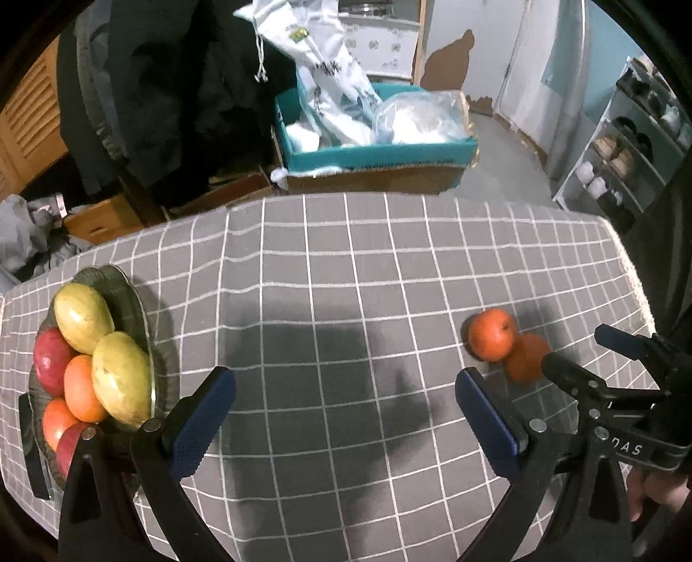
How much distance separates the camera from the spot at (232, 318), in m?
0.195 m

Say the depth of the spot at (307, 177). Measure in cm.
38.3 cm

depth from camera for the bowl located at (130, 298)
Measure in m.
0.196 m

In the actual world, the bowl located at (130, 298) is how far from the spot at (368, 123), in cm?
45.3 cm

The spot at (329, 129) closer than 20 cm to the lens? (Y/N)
N

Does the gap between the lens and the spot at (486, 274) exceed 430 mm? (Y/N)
N

